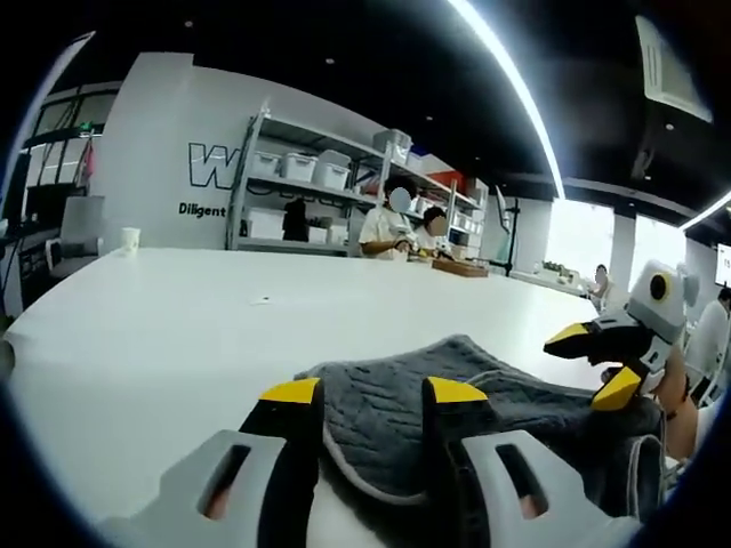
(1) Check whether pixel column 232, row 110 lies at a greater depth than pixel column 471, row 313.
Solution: yes
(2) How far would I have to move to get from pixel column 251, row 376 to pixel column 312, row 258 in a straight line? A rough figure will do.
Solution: 84 cm
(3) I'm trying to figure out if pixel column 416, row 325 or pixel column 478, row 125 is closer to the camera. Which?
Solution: pixel column 416, row 325
